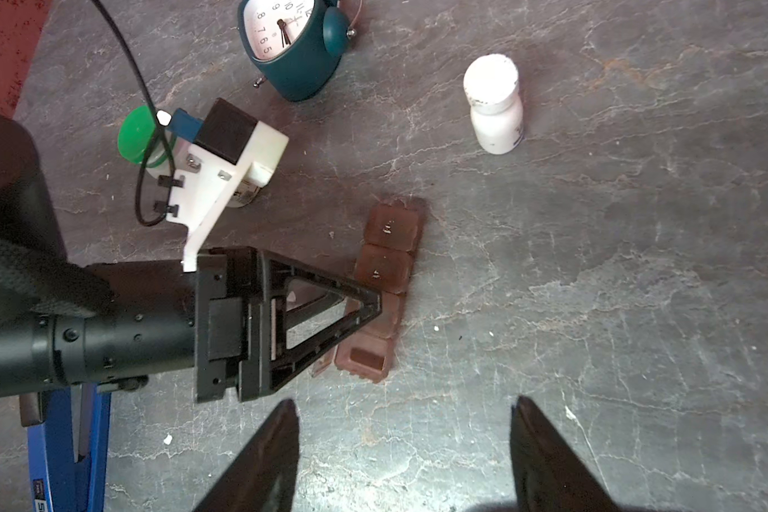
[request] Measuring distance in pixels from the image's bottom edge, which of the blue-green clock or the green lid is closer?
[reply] The green lid
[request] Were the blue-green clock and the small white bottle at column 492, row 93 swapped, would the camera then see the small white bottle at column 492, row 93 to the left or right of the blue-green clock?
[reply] Left
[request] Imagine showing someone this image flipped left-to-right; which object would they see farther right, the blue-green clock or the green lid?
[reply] The green lid
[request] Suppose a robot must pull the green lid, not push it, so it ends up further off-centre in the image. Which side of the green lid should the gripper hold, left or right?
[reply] Left
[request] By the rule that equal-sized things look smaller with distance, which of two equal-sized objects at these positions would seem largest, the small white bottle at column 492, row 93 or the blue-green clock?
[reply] The small white bottle
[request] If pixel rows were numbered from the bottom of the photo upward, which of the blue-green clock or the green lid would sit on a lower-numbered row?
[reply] The green lid
